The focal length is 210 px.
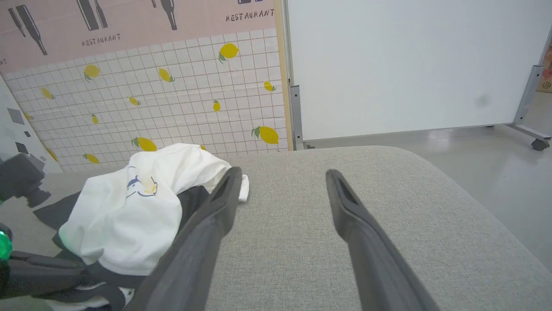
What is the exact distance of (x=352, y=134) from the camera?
1.032m

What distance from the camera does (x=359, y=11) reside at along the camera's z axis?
0.790 meters

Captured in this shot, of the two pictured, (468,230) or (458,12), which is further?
(458,12)

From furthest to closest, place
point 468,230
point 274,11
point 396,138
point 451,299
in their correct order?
point 396,138 → point 274,11 → point 468,230 → point 451,299

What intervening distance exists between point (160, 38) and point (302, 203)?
0.773 meters

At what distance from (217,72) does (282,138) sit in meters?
0.351

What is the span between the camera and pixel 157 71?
787mm

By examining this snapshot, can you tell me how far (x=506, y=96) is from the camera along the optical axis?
903mm

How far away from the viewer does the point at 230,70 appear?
770mm

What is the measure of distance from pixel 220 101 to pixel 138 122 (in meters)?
0.380

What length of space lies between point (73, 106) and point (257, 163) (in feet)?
3.183

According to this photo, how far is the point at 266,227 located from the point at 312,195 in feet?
0.290

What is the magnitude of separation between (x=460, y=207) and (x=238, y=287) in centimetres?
29.9

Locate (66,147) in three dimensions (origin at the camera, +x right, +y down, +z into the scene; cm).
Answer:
(-98.8, -3.3, 97.7)

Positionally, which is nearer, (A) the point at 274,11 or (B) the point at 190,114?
(A) the point at 274,11

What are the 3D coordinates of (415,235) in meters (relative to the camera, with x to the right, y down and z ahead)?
(0.165, 0.096, 0.247)

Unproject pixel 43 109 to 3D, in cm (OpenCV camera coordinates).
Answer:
(-101.3, -19.5, 88.8)

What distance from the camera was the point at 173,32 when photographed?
72.0cm

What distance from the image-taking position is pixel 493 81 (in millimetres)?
877

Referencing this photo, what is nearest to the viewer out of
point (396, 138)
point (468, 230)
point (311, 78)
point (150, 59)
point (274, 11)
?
point (468, 230)

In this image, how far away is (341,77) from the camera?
0.909 metres

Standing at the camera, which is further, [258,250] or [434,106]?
[434,106]

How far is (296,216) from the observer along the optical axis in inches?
11.16
